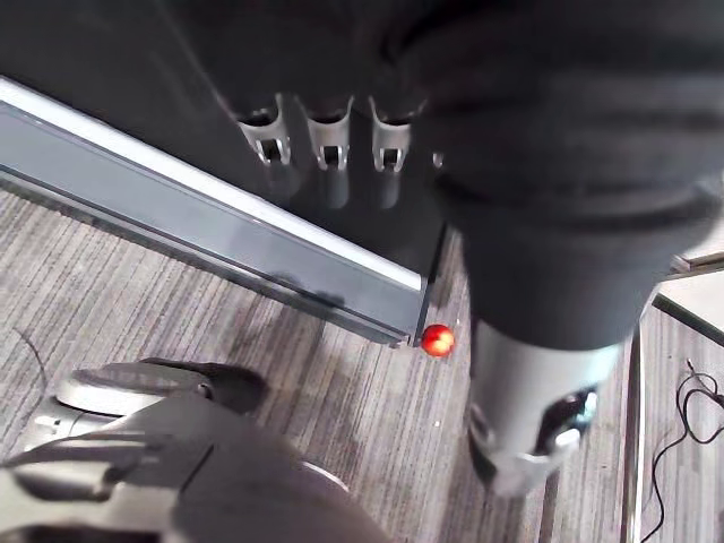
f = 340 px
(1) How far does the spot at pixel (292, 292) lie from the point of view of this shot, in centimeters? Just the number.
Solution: 45.1
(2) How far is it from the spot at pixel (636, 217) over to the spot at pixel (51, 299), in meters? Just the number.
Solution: 0.639
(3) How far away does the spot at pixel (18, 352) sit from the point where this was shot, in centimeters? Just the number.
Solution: 44.6
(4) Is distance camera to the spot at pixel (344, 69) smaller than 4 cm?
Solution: Nope
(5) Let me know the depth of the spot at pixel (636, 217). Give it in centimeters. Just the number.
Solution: 5.7
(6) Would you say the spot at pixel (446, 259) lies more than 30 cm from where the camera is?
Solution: Yep
